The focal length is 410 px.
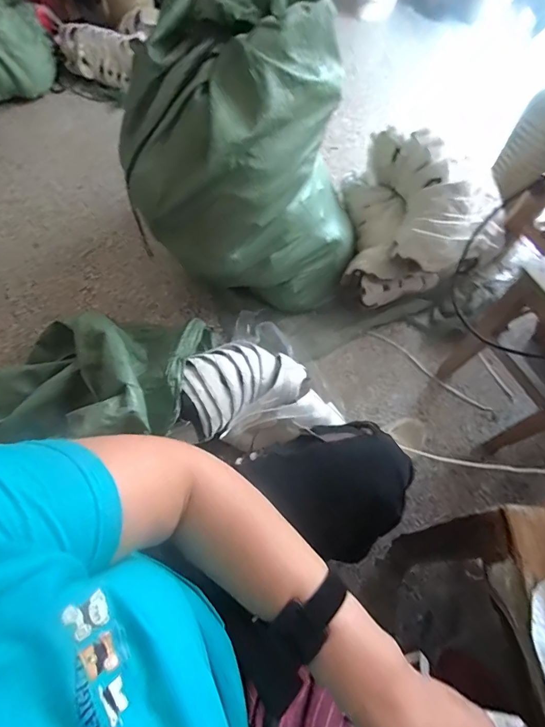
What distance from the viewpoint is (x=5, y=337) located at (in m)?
1.066

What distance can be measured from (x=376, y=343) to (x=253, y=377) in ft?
1.189

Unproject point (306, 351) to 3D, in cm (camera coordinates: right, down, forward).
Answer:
(8.7, -3.4, 102.8)

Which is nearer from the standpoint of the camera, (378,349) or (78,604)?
(78,604)

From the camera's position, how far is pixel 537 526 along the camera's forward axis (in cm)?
41.9

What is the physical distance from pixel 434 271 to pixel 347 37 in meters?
1.385

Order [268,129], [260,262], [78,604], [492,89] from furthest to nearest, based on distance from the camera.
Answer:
1. [492,89]
2. [260,262]
3. [268,129]
4. [78,604]

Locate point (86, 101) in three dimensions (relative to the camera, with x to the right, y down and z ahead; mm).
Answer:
(-735, -1039, 1550)

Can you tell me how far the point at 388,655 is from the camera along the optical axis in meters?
0.304

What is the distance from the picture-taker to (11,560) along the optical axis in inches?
7.30

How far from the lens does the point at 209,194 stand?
75.0 centimetres

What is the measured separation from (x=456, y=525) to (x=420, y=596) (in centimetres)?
15.0

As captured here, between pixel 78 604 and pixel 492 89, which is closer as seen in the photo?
pixel 78 604

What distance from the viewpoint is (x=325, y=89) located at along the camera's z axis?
2.389 ft

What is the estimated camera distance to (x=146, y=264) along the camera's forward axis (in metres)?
1.185

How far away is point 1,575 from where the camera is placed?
180 millimetres

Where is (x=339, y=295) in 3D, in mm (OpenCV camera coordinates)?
(176, -182, 1063)

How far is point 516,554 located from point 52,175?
1643mm

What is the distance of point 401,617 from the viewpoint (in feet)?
2.606

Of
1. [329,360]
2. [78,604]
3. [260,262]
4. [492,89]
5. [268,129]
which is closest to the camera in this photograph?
[78,604]

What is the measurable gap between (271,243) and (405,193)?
1.221ft

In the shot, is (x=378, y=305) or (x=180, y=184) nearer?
(x=180, y=184)

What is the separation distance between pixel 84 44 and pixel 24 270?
1101 mm
